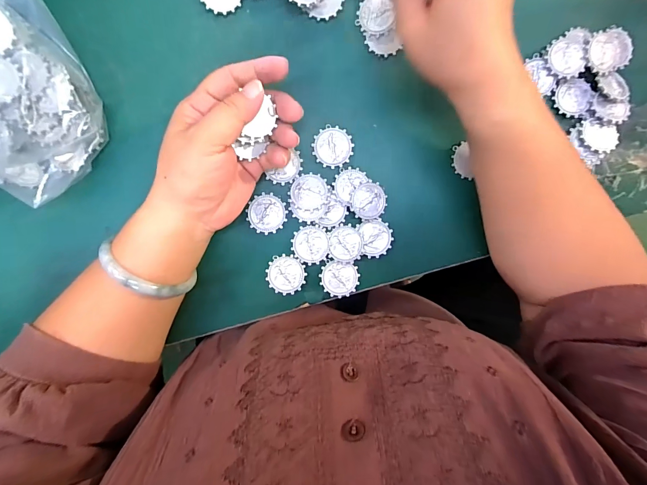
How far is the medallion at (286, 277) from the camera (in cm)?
28.7
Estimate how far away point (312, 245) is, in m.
0.283
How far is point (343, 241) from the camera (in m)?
0.285
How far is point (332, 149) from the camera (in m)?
0.278
